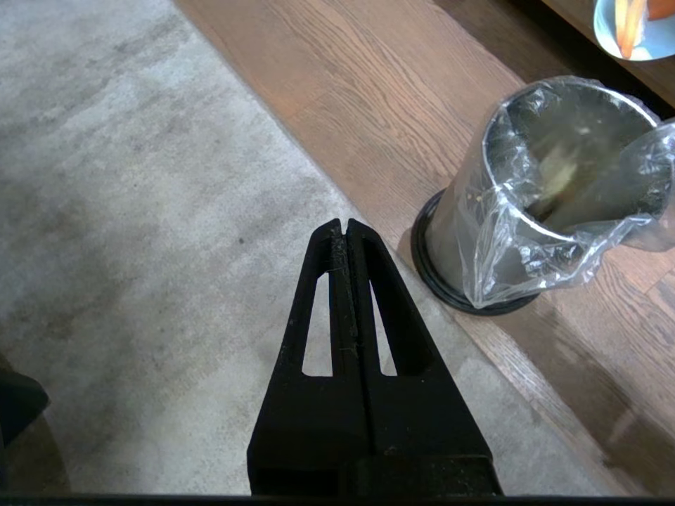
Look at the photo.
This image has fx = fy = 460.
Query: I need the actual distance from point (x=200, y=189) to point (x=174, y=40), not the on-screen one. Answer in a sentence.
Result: That's roughly 34.9 cm.
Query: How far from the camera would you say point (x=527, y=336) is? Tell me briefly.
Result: About 74.2 cm.
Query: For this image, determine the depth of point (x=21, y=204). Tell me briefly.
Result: Estimated at 76.9 cm.
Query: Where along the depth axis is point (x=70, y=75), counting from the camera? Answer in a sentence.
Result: I'd estimate 86.7 cm.
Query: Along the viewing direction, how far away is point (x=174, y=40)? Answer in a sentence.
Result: That's 90.7 cm.
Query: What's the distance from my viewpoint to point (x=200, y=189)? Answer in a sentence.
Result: The depth is 79.5 cm.
